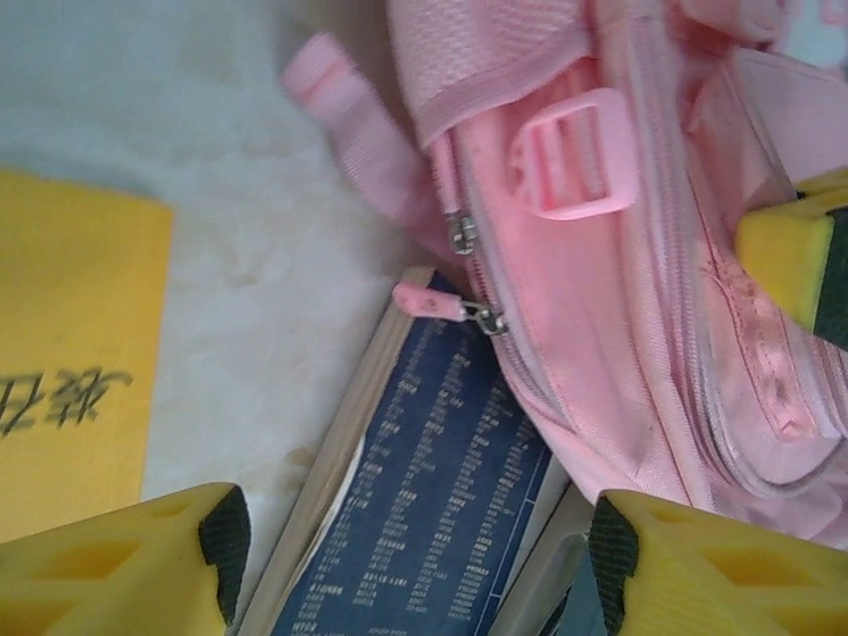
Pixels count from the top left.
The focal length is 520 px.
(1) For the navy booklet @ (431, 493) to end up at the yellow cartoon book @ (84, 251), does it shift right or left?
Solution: Left
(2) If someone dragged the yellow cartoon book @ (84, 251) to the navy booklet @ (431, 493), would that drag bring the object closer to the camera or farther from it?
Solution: Farther
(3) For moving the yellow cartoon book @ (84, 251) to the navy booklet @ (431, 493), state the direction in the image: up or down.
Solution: Down
